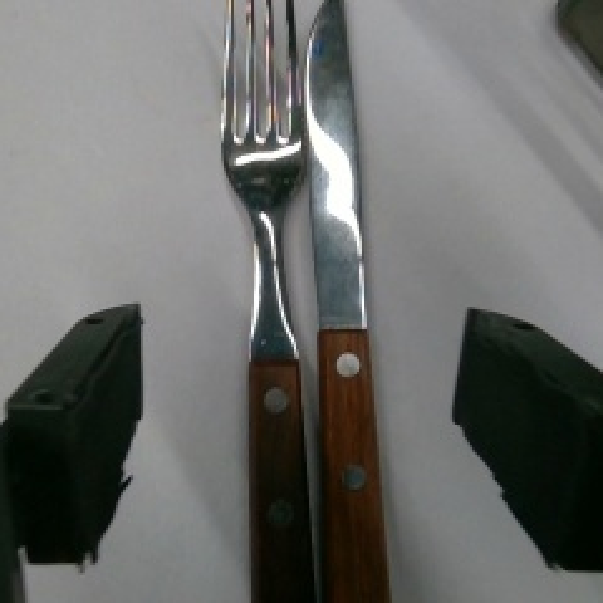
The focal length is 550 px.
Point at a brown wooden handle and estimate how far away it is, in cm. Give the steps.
Pixel: (350, 483)
Edge pixels: (322, 466), (378, 465)
Span in the image = √((378 - 322)² + (466 - 465)²) = 56 px
Actual span ≈ 1.3 cm
Distance = focal length · actual span / span in the image = 550 · 1.3 / 56 = 12.8 cm
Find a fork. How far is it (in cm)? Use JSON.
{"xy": [262, 152], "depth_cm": 15.9}
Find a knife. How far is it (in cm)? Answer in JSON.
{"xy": [345, 355], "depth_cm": 13.9}
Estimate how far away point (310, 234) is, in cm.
15.4
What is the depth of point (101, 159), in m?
0.161
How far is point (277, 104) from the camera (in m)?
0.163
